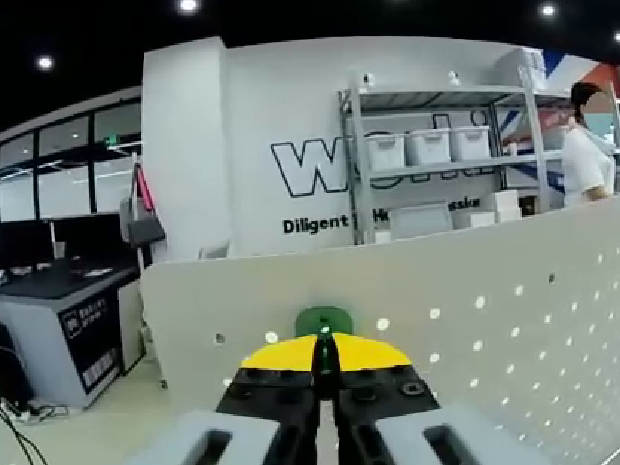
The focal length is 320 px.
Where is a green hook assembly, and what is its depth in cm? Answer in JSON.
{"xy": [321, 321], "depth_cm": 12.4}
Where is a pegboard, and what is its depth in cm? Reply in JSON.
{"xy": [549, 315], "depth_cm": 13.7}
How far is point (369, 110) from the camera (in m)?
2.50
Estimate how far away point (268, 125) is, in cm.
258.7
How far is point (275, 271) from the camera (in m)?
0.13
